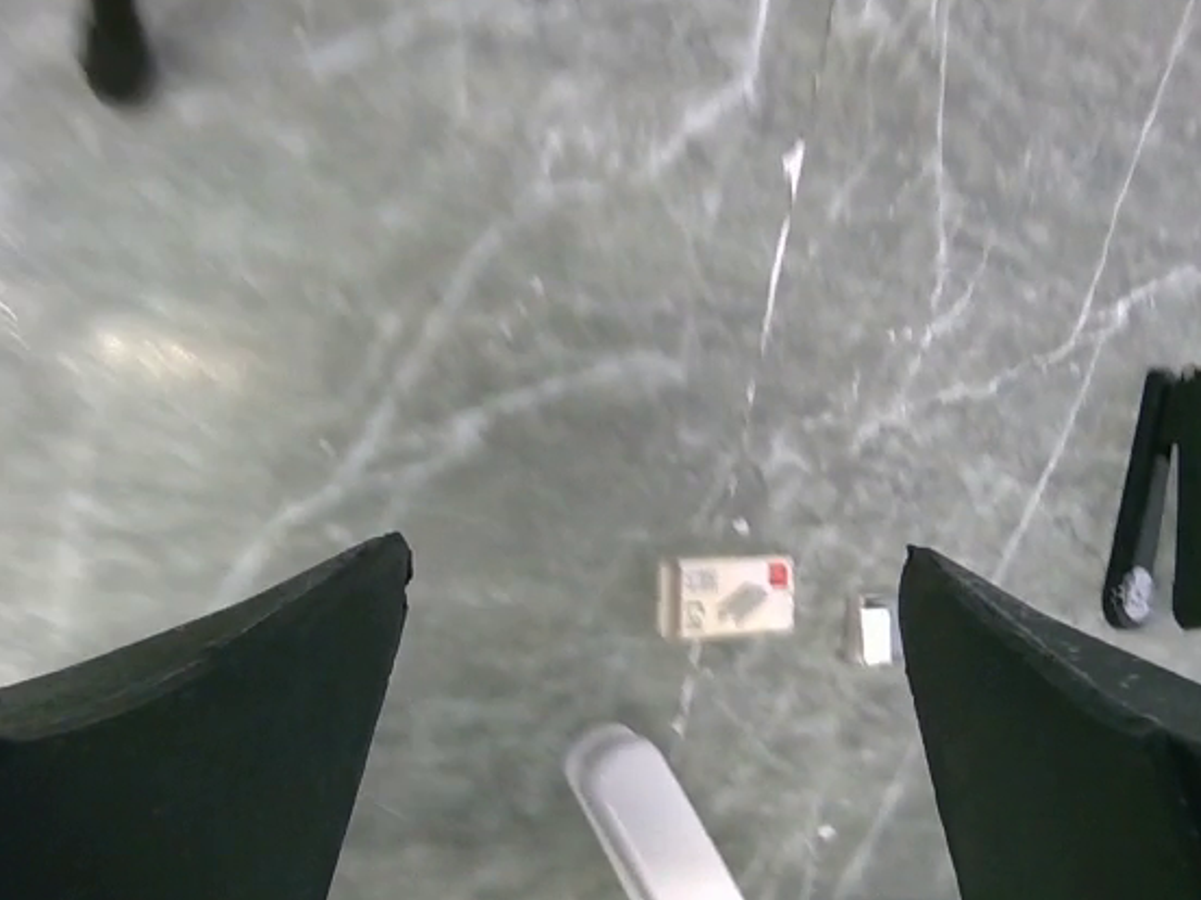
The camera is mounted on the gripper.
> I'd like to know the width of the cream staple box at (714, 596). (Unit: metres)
about 0.031 metres
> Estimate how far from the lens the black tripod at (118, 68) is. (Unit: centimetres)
about 24.4 centimetres
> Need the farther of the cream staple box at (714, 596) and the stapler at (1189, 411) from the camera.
the stapler
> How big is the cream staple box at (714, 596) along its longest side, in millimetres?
about 55 millimetres
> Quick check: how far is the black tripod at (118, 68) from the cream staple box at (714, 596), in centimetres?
about 25.7 centimetres
